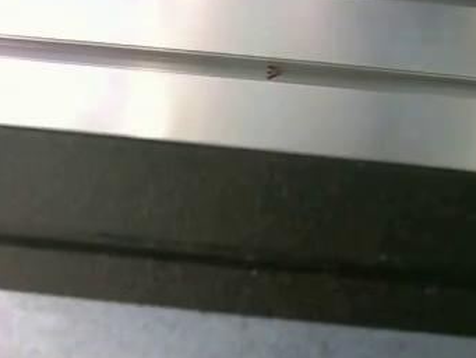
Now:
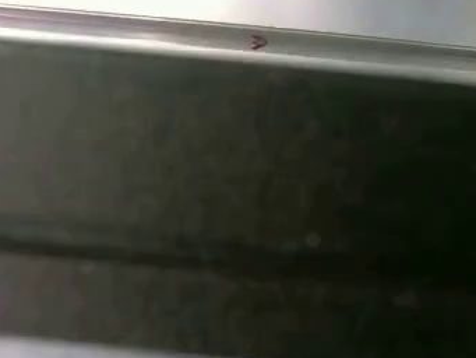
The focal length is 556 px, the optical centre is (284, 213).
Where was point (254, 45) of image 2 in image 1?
[269, 75]
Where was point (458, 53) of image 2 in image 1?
[456, 82]
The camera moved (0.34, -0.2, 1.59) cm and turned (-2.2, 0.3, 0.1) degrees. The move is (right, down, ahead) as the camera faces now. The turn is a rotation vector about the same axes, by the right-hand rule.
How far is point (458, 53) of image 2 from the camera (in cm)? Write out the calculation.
In image 1: (456, 82)
Lens distortion: small
Corrected for the turn = (456, 82) rotated by (2.2, -0.3, -0.1) degrees = (454, 59)
Shift in y = 59 - 53 = 6 px, too small to triangulate
Estimated depth ≈ 20.5 cm
